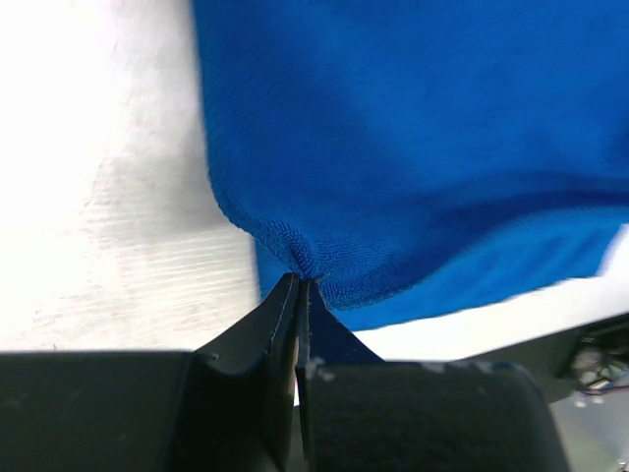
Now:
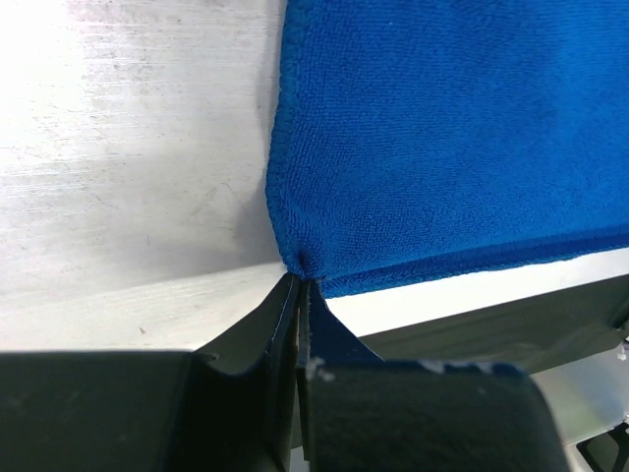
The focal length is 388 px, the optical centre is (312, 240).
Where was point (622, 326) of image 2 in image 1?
[567, 376]
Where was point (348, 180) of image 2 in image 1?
hidden
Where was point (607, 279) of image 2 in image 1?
[532, 339]
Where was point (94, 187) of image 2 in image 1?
[120, 313]
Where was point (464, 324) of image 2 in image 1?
hidden
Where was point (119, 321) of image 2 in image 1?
hidden
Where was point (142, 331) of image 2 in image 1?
hidden
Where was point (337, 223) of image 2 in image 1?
hidden
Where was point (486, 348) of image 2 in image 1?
hidden
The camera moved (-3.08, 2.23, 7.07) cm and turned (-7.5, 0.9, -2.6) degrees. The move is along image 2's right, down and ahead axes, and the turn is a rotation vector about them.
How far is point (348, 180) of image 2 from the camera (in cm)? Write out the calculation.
Same point in image 1: hidden, so can't triangulate
Depth ~ 14.2 cm
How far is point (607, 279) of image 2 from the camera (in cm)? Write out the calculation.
Same point in image 1: (532, 339)
Lens distortion: small
With the camera's turn undone = (532, 339) rotated by (7.5, -0.9, 2.6) degrees = (515, 295)
Parallax in x = 515 - 607 = -92 px
Pixels from centre = 515 - 312 = 203 px
Depth = (focal length * move right - pixels from centre * move ahead) / parallax = (388 * (-3.08) - 203 * 7.07) / (-92) = (-1195.04 - 1435.21) / (-92) = -2630.25 / (-92) = 28.6 cm
